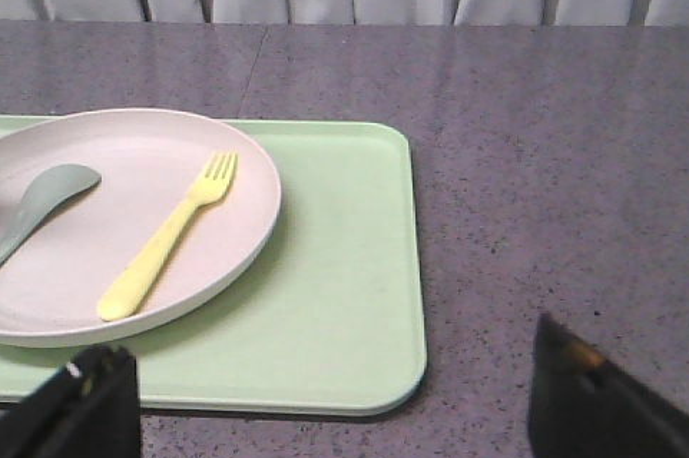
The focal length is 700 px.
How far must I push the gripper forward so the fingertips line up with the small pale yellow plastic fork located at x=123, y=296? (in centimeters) 25.2 cm
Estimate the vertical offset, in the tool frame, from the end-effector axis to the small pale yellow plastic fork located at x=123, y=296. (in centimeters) 12.0 cm down
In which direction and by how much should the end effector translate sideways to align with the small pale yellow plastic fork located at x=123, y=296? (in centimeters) 11.2 cm left
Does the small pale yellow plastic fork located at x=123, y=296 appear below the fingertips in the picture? no
